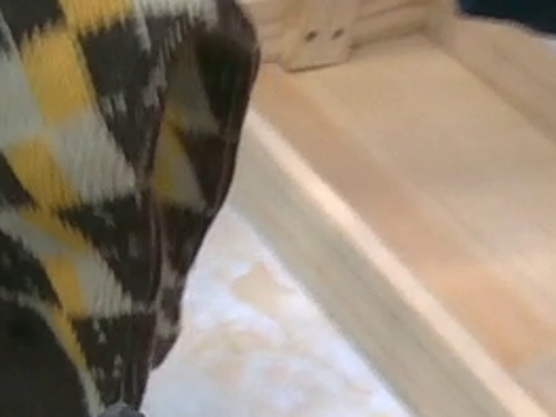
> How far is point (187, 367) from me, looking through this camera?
~16 inches.
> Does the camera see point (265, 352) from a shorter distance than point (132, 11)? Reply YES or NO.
NO.
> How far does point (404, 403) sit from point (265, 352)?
~3 inches.
